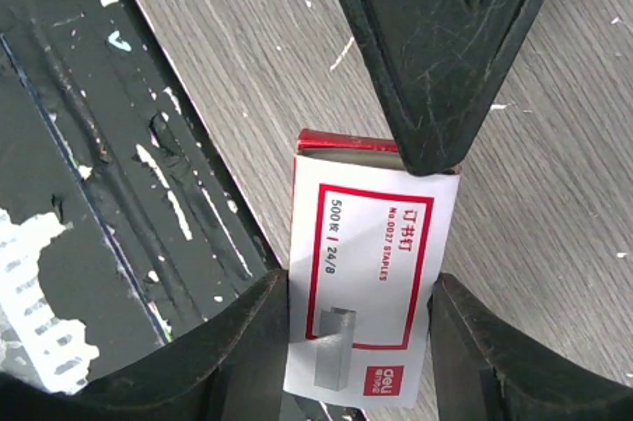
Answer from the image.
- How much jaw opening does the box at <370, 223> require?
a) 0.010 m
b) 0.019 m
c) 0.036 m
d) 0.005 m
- c
